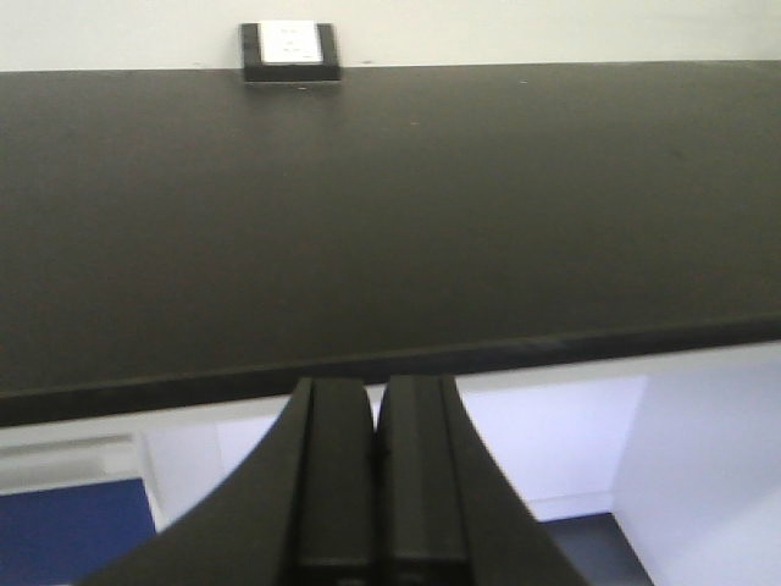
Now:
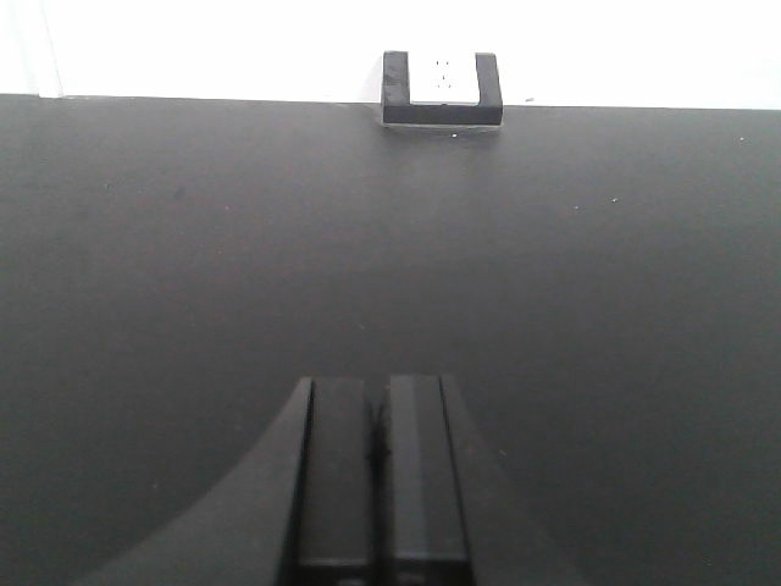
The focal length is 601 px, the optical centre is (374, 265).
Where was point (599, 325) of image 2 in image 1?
[387, 190]
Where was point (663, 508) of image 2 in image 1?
[402, 266]
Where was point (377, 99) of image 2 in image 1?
[237, 63]
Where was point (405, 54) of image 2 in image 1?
[256, 25]
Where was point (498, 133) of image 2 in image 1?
[339, 86]
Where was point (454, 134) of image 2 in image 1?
[304, 88]
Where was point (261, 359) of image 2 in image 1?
[144, 222]
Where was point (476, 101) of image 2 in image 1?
[319, 61]
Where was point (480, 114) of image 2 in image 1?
[323, 71]
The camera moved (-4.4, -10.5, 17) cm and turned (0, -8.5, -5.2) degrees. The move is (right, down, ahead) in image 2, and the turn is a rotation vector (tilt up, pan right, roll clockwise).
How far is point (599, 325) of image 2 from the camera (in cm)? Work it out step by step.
In image 1: (387, 190)
Lens distortion: small
Without the rotation = (387, 190) rotated by (0, 8.5, 5.2) degrees = (484, 194)
Parallax in y = 194 - 325 = -131 px
Pixels from centre = 194 - 265 = -71 px
Depth = (focal length * move down - pixels from centre * move ahead) / parallax = (601 * (-10.5) - (-71) * 17) / (-131) = (-6310.5 - (-1207)) / (-131) = -5103.5 / (-131) = 39.0 cm
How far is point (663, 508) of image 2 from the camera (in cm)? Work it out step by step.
In image 1: (402, 266)
Lens distortion: small
Without the rotation = (402, 266) rotated by (0, 8.5, 5.2) degrees = (492, 273)
Parallax in y = 273 - 508 = -235 px
Pixels from centre = 273 - 265 = 8 px
Depth = (focal length * move down - pixels from centre * move ahead) / parallax = (601 * (-10.5) - 8 * 17) / (-235) = (-6310.5 - 136) / (-235) = -6446.5 / (-235) = 27.4 cm
